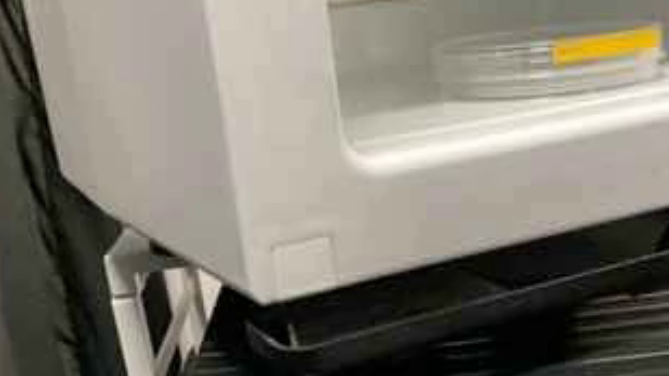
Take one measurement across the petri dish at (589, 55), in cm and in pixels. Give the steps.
Actual size ≈ 8.7 cm
Edges: (436, 72), (662, 49)
Apparent size = √((662 − 436)² + (72 − 49)²) = 227 px
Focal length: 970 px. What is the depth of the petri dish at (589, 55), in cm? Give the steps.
Distance from the camera = focal length × actual size ÷ apparent size = 970 × 8.7 ÷ 227 = 37.2 cm
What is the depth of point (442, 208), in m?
0.295
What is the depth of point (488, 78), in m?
0.373
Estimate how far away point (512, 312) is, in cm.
31.2
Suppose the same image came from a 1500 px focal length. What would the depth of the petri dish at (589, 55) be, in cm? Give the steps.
Distance from the camera = focal length × actual size ÷ apparent size = 1500 × 8.7 ÷ 227 = 57.5 cm
